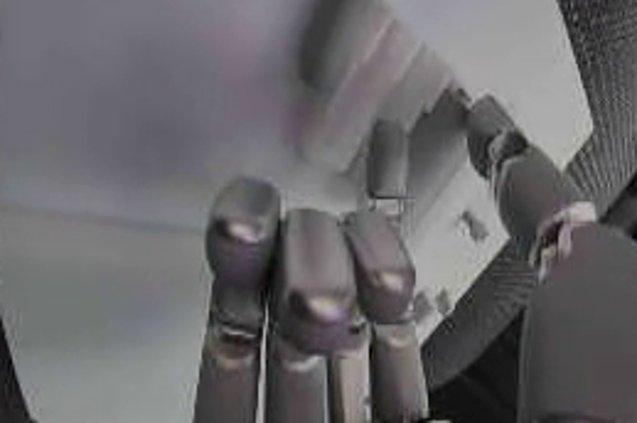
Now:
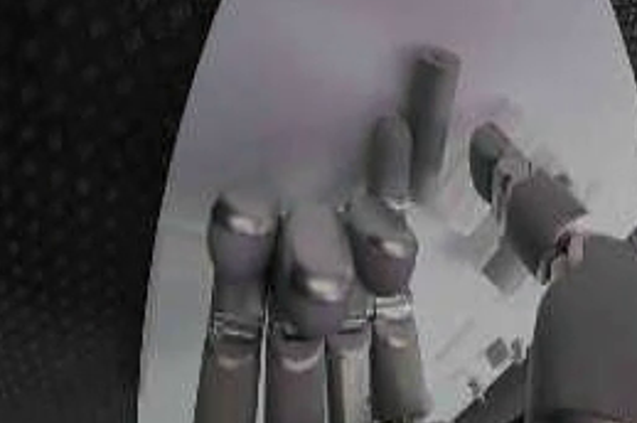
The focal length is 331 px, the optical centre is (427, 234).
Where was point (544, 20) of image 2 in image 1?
out of view
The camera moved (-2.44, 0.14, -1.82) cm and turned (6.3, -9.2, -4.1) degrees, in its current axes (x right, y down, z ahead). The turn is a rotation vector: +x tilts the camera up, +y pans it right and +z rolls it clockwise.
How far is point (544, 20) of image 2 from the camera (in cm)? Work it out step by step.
Same point in image 1: out of view, so can't triangulate
Depth by eye ≈ 12.8 cm
